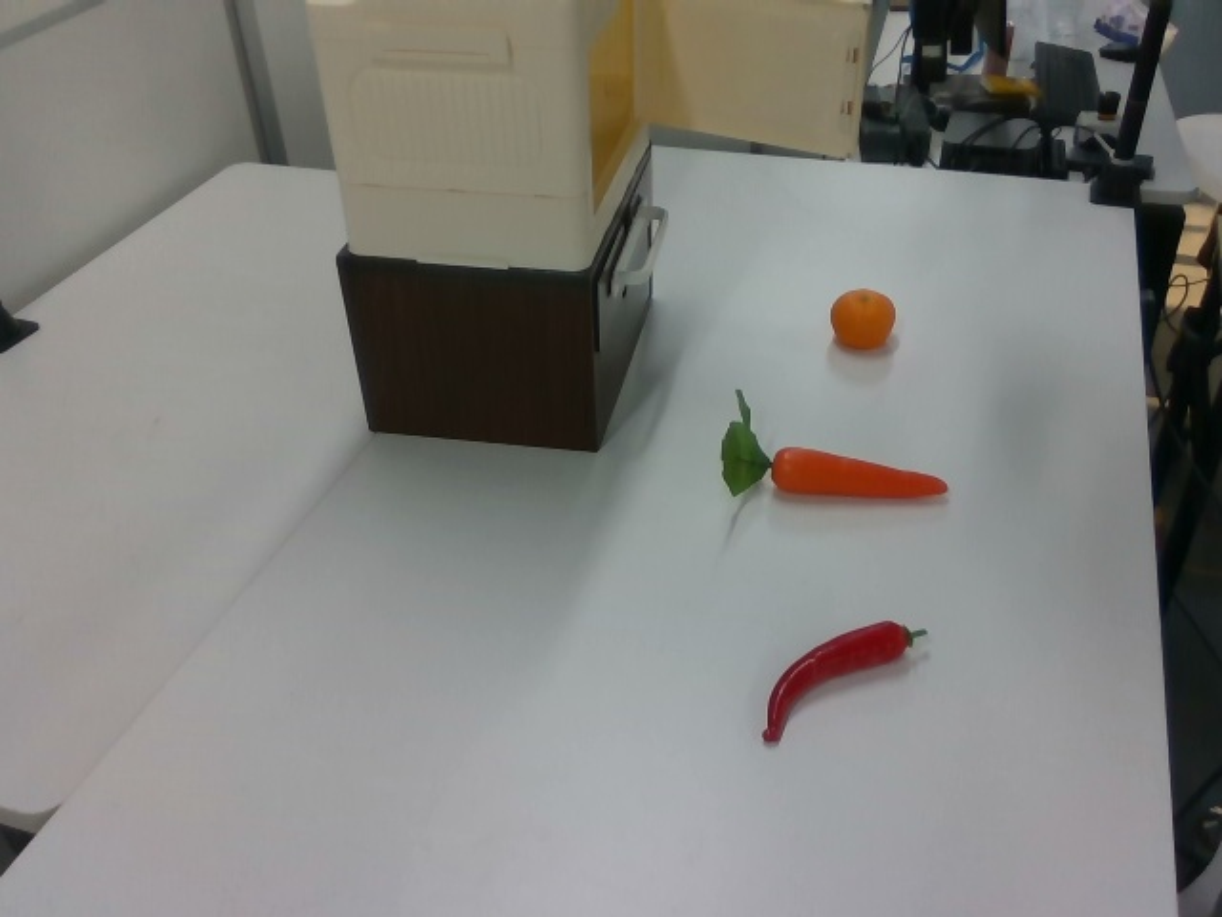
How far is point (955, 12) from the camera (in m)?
1.081
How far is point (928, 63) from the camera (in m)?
1.102
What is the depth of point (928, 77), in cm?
111.1
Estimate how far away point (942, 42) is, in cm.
109.4
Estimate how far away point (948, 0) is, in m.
1.091
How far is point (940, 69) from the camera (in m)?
1.105
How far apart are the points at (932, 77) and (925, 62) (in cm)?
1.6
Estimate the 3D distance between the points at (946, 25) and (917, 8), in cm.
3.6
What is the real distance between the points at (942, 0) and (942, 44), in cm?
4.8
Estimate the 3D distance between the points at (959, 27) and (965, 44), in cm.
1.8
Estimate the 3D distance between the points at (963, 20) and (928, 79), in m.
0.098
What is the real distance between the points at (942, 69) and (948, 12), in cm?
5.1
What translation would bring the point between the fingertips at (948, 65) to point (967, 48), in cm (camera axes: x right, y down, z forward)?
2.6, -2.6, 2.5
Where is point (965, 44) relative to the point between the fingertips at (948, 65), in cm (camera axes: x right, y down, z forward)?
2.4, -2.9, 2.4
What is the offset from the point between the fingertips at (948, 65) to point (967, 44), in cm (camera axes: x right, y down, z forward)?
2.6, -2.9, 2.3
